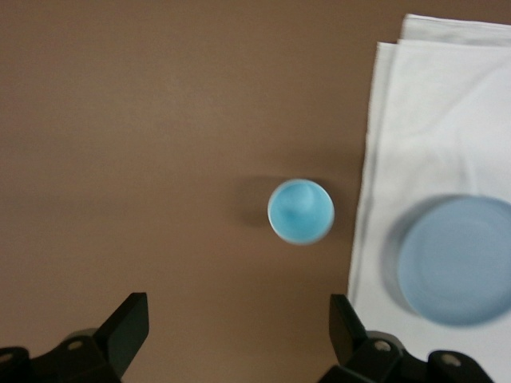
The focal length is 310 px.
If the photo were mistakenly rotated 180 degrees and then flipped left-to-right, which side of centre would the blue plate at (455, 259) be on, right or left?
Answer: Right
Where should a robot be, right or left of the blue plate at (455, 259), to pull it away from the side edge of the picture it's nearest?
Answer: Left
